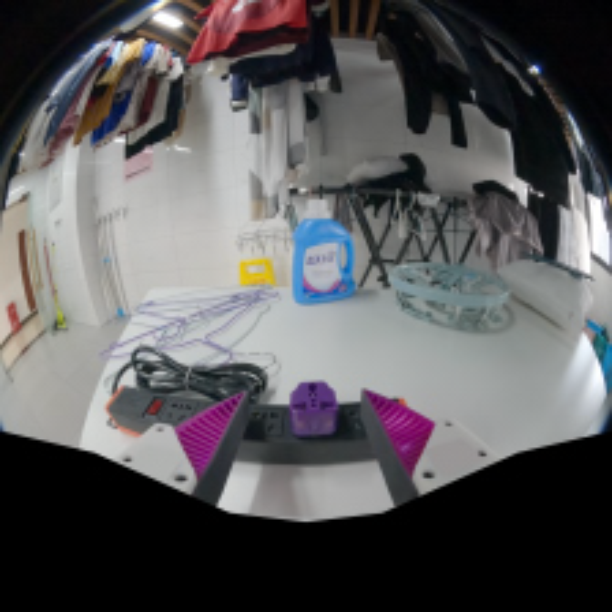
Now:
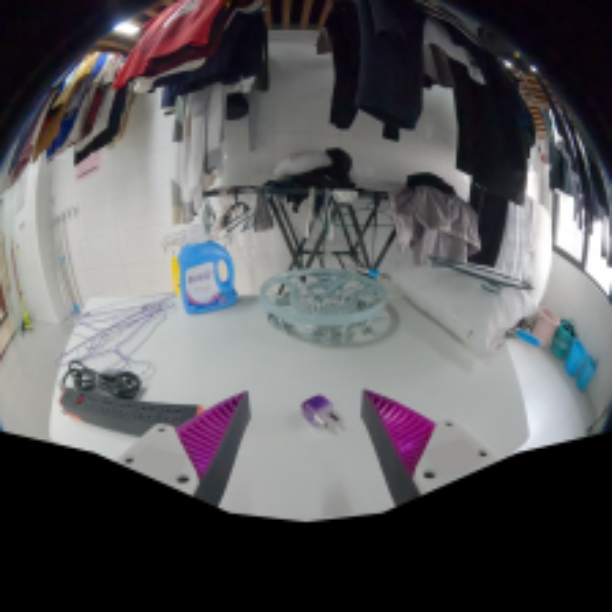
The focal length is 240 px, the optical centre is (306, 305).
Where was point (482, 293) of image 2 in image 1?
[572, 282]
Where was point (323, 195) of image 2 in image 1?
[409, 197]
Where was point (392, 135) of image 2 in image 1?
[460, 142]
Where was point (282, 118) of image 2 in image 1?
[350, 124]
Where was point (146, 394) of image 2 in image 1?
[275, 396]
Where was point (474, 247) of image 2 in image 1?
[538, 252]
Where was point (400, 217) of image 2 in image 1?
[480, 221]
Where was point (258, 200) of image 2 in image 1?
[336, 204]
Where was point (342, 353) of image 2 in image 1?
[487, 339]
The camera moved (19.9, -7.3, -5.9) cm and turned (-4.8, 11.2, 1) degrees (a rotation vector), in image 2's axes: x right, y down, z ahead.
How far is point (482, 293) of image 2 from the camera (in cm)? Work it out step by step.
In image 1: (572, 282)
Lens distortion: too large to triangulate
Depth by eye: about 45.5 cm
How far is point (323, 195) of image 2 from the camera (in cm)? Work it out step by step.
In image 1: (409, 197)
Lens distortion: too large to triangulate
Depth by eye: about 106.7 cm
